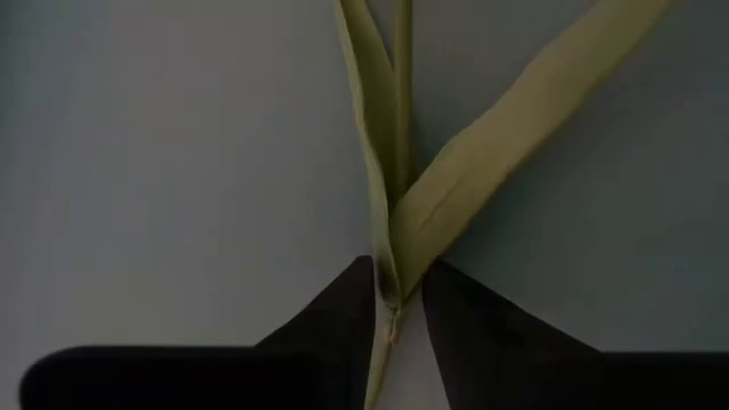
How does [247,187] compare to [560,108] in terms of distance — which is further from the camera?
[247,187]

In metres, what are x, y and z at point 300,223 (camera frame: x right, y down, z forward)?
(-0.023, 0.006, 0.125)

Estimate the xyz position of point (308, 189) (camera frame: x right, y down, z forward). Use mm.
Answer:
(-19, -6, 121)

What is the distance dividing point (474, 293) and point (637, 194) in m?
0.051

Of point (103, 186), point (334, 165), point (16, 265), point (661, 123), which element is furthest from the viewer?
point (16, 265)

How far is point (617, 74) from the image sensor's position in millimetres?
89

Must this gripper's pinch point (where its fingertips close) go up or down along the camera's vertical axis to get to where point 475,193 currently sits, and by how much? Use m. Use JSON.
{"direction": "up", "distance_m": 0.022}

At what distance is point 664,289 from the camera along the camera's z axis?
0.098 meters

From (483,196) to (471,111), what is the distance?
2.3 centimetres

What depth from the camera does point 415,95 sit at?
0.100 metres

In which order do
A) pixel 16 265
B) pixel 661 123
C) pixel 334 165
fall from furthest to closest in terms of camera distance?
pixel 16 265 > pixel 334 165 > pixel 661 123

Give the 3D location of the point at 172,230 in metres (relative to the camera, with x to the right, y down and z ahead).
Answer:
(-0.074, 0.009, 0.141)

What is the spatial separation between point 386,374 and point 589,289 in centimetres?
6.6

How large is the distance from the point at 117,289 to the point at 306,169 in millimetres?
103

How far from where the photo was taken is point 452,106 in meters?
0.098

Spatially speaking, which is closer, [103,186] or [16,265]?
[103,186]

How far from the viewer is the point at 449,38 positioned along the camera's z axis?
0.098 m

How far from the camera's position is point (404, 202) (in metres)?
0.102

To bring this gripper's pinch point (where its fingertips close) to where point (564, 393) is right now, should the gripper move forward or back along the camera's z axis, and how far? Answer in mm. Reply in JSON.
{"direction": "back", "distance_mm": 65}

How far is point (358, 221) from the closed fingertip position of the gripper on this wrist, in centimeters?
2.0

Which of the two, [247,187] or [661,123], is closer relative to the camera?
[661,123]

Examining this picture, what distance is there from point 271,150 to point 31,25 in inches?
4.48

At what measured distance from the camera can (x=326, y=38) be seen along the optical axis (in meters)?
0.111

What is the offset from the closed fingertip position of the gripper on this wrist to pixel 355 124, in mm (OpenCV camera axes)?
(-14, -43, 0)

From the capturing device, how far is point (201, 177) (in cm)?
13.3

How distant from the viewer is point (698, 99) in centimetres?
8.6

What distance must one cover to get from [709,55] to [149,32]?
16.4 cm
